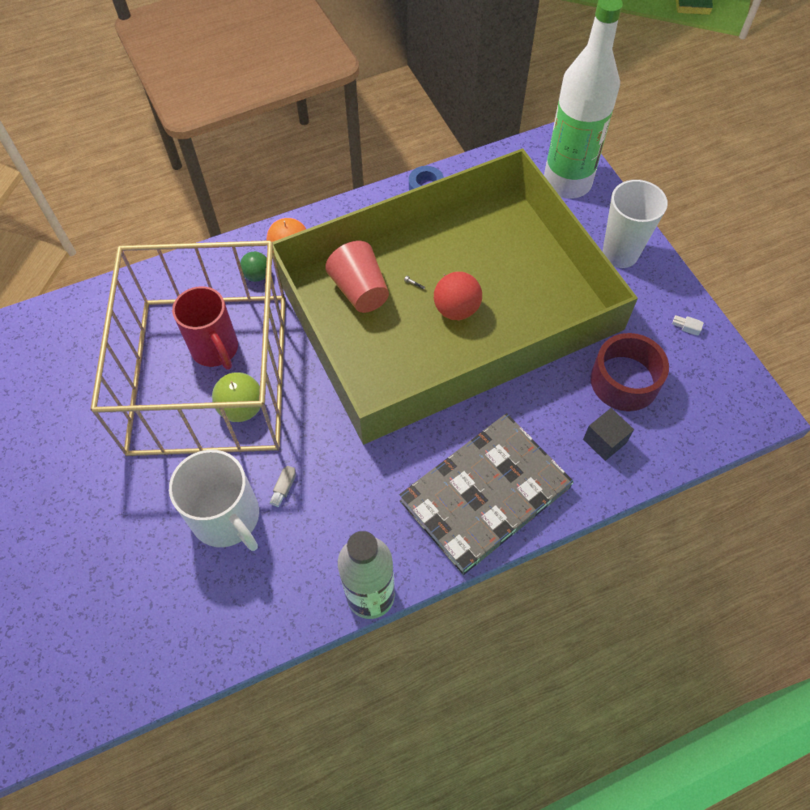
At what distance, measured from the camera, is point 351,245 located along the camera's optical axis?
3.591 feet

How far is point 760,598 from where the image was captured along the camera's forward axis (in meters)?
1.636

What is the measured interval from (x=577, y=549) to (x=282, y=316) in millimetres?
888

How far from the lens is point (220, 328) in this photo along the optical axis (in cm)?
103.3

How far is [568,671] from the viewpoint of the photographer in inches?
61.84

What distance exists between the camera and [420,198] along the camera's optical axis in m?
1.157

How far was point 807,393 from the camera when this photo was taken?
1859 mm

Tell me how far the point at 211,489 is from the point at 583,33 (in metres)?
2.068

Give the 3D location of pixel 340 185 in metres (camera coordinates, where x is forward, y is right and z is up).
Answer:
(2.171, -0.174, 0.593)

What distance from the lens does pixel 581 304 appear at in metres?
1.132

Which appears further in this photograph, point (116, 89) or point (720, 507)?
point (116, 89)

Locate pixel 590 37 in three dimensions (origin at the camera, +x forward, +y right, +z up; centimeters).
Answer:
(102.1, 23.6, 46.7)

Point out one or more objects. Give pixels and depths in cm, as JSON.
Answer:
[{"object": "cup", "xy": [628, 230], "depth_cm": 108.4}, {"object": "bottle", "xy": [585, 108], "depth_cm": 107.9}]

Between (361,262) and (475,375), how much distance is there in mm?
226

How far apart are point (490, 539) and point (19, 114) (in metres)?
2.072

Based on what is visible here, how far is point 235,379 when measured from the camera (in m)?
1.015

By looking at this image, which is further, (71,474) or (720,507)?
(720,507)

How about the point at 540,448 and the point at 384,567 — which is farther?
the point at 540,448
